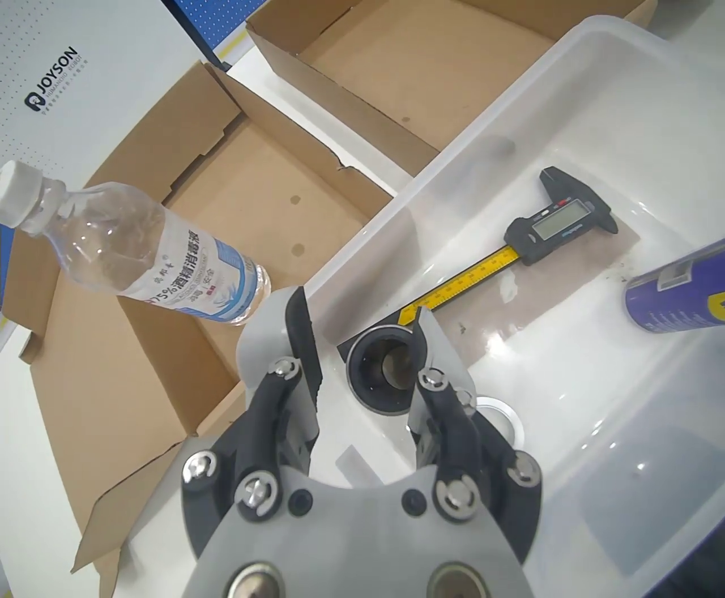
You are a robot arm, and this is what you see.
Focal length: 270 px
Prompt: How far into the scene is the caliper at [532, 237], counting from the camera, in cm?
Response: 19.5 centimeters

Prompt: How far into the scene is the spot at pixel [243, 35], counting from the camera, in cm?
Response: 173.2 centimeters

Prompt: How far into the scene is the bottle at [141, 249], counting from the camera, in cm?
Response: 14.7 centimeters

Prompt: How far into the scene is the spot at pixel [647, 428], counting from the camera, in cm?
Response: 16.5 centimeters

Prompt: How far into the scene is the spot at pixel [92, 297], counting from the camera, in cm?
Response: 26.0 centimeters

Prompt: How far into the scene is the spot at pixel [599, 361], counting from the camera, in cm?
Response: 18.2 centimeters

